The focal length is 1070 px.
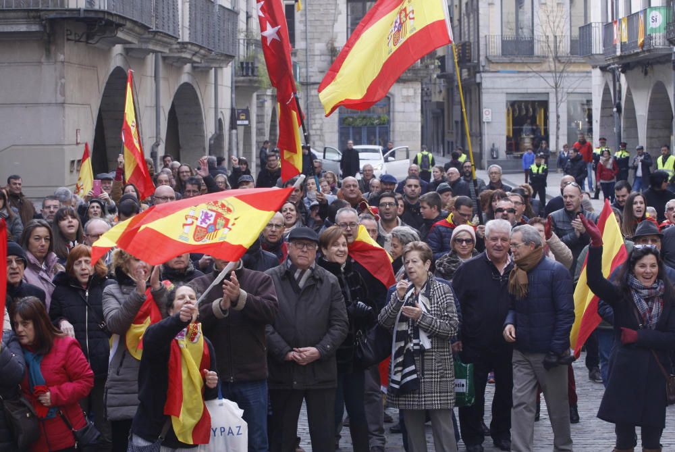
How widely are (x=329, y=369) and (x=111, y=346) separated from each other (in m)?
1.39

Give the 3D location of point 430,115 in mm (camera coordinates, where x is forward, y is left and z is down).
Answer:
(70000, -6083, -7211)

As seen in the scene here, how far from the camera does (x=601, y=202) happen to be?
91.7 ft

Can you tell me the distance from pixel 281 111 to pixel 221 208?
4.47 metres

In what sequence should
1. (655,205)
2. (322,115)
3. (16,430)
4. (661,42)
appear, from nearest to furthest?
(16,430), (655,205), (661,42), (322,115)

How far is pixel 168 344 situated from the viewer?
580 centimetres

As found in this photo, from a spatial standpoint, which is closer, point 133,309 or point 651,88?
point 133,309

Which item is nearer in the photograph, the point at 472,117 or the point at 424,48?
the point at 424,48

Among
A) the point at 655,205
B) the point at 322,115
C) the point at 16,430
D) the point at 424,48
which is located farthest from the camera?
the point at 322,115

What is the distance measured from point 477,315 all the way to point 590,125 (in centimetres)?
4290

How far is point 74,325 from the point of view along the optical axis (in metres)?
7.04

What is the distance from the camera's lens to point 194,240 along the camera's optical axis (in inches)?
231

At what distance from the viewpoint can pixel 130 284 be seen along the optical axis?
6809mm

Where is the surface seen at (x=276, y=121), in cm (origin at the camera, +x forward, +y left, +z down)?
(4303, 246, -419)

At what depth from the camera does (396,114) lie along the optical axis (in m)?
48.4

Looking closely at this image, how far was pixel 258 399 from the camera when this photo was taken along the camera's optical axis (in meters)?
6.75

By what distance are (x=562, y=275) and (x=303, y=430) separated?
2.62 m

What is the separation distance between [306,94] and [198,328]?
42033 mm

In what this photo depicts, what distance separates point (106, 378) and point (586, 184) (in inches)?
1212

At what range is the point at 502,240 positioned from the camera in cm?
775

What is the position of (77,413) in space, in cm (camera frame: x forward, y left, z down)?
(637, 155, 112)

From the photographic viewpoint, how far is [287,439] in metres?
6.91
